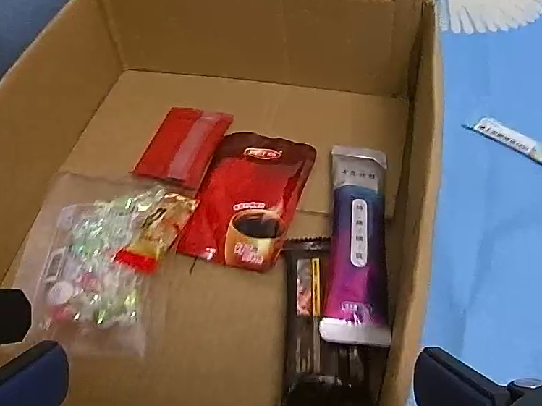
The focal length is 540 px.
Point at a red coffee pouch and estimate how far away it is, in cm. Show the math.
Position in the image: (247, 200)
Opposite edges: (202, 183), (293, 219)
Apparent size = √((293 − 202)² + (219 − 183)²) = 98 px
Physical size ≈ 7.2 cm
Depth = focal length × physical size ÷ apparent size = 540 × 7.2 ÷ 98 = 39.7 cm
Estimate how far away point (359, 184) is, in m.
0.362
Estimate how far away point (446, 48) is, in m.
0.510
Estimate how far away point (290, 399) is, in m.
0.283
